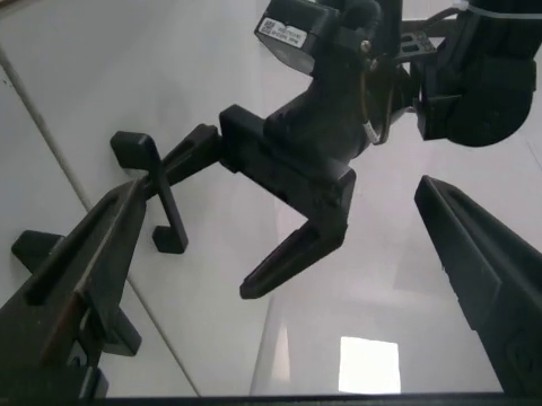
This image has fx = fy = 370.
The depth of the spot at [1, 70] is 15.3cm.
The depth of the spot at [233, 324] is 55.3cm.
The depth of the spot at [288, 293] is 85.1cm.
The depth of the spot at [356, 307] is 81.9cm.
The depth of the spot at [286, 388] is 73.3cm.
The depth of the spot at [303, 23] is 18.9cm.
